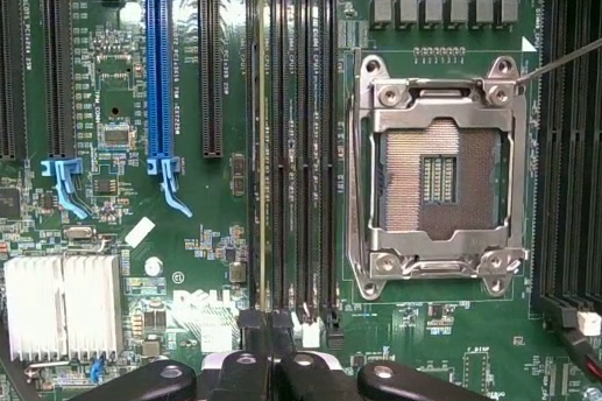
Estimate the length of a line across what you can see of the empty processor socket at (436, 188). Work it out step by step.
Actual size ≈ 8.4 cm
Edges: (436, 78), (436, 278)
Size in the image = 278 − 78 = 200 px
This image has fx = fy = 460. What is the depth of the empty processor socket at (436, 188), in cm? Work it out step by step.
Distance = focal length × actual size ÷ size in the image = 460 × 8.4 ÷ 200 = 19.3 cm
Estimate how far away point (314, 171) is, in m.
0.193
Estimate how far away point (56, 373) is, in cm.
19.7
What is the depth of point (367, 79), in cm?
19.1
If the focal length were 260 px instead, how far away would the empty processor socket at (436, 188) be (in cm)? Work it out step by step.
Distance = focal length × actual size ÷ size in the image = 260 × 8.4 ÷ 200 = 10.9 cm
